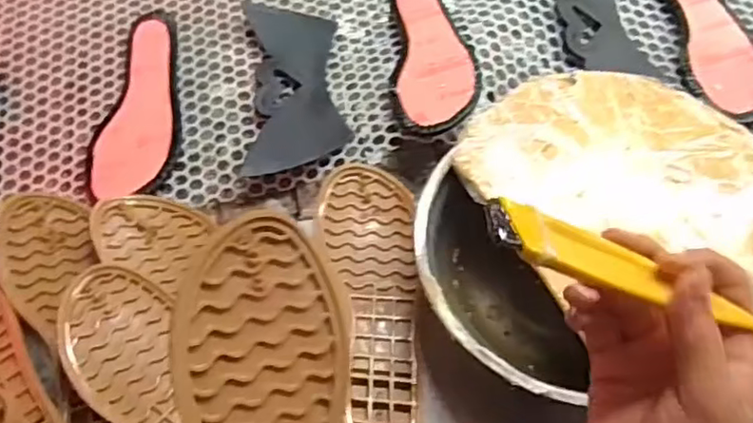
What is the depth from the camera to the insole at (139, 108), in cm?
59.1
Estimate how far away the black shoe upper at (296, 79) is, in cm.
59.0
